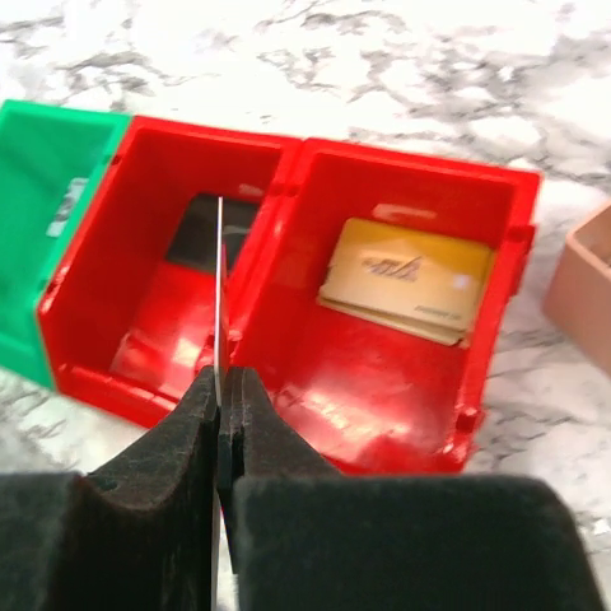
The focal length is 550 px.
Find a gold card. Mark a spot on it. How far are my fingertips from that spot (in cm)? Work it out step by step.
Where the fingertips would meet: pixel (228, 377), depth: about 14.9 cm
Gold card: pixel (405, 280), depth: about 32.0 cm
Ahead = object depth - fingertip depth = 32.0 - 14.9 = 17.1 cm
Right of the fingertips: about 9.5 cm
Down from the fingertips: about -3.5 cm
Distance = sqrt(ahead^2 + right^2 + down^2) = sqrt(17.1^2 + 9.5^2 + (-3.5)^2) = 19.9 cm
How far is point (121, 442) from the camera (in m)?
0.362
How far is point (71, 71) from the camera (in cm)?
51.5
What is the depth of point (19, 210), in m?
0.424
